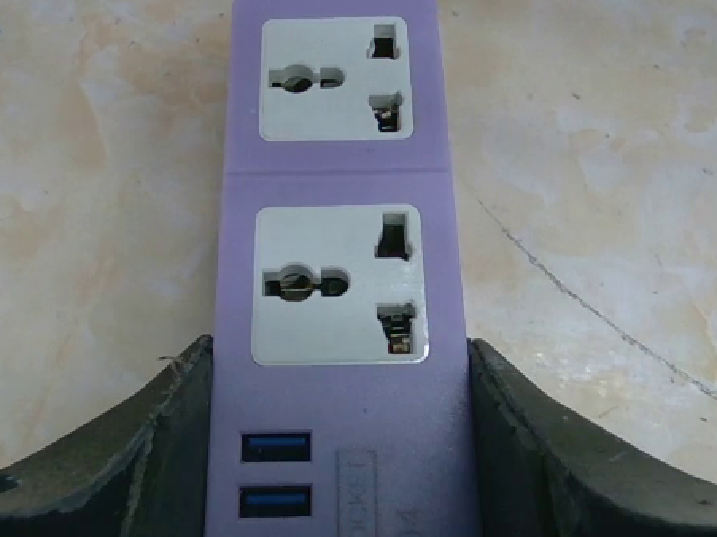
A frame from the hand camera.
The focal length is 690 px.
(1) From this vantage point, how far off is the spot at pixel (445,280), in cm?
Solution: Depth: 13.6 centimeters.
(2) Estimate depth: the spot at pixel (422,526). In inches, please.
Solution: The camera is 4.6 inches from the spot at pixel (422,526).
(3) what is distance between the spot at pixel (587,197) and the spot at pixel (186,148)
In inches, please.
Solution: The distance is about 4.2 inches.
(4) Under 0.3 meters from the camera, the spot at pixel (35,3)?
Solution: yes
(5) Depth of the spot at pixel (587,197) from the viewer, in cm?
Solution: 18.0 centimeters or so.
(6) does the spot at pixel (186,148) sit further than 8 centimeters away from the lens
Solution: yes
